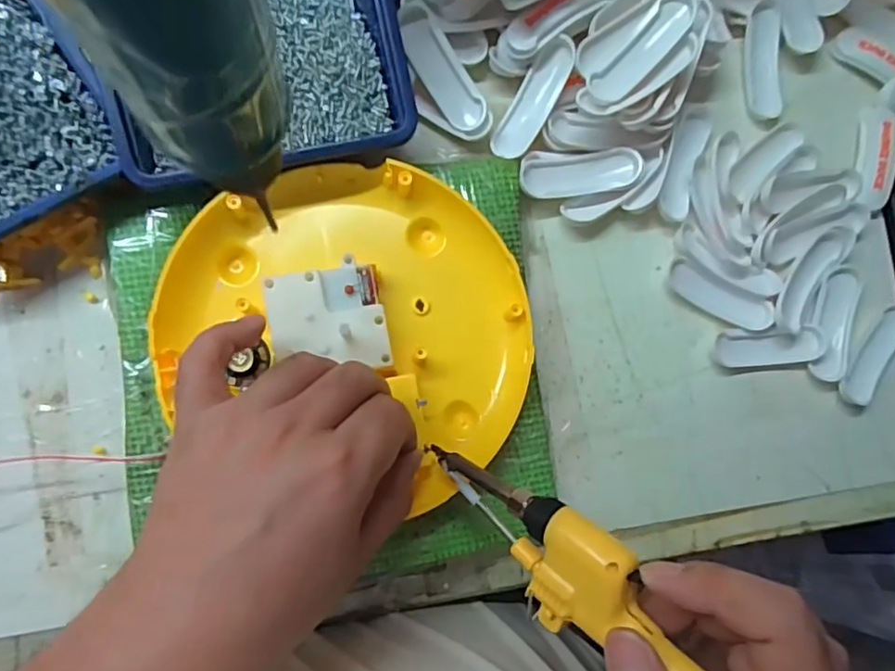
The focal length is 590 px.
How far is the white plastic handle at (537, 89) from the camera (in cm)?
34.1
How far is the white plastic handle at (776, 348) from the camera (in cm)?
36.1
